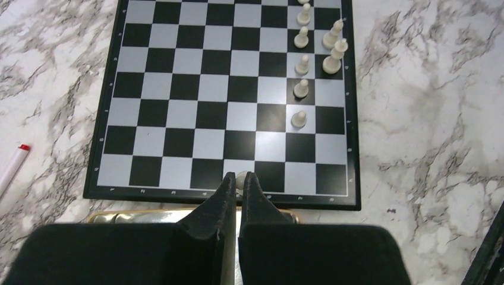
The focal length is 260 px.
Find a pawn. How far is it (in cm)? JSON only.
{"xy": [301, 38], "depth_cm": 29.0}
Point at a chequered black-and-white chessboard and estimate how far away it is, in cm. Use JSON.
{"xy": [198, 107], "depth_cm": 27.9}
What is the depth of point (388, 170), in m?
0.281
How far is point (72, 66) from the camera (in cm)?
30.8
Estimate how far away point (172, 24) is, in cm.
30.1
